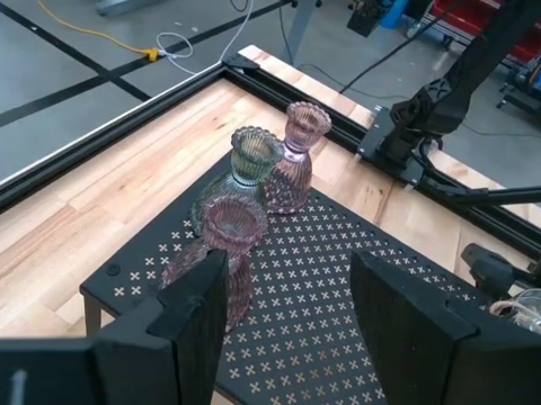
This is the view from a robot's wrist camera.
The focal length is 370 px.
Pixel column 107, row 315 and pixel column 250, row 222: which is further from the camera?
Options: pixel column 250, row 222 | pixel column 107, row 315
pixel column 107, row 315
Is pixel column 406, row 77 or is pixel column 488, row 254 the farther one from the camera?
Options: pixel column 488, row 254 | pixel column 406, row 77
pixel column 406, row 77
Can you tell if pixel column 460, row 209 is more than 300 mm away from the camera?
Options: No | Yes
Yes
